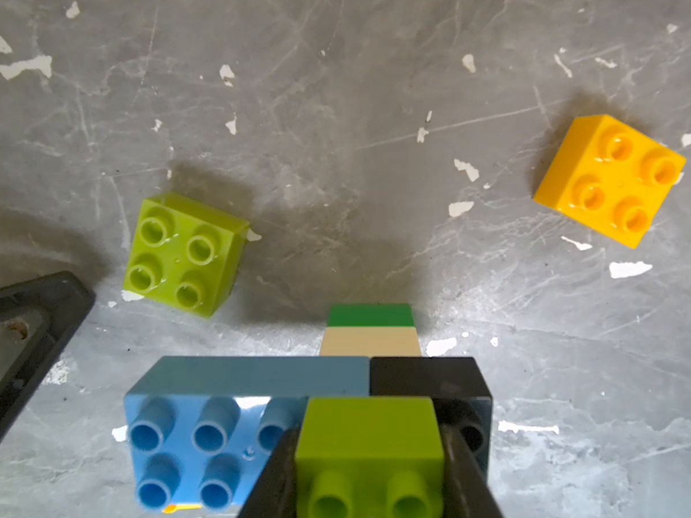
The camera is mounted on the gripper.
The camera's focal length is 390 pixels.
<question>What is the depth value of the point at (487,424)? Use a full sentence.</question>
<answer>The estimated depth of the point at (487,424) from the camera is 0.094 meters.</answer>
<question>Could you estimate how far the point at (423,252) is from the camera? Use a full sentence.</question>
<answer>The camera is separated from the point at (423,252) by 0.140 meters.</answer>
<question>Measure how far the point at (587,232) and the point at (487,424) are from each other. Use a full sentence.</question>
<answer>The 3D distance between the point at (587,232) and the point at (487,424) comes to 0.084 meters.</answer>
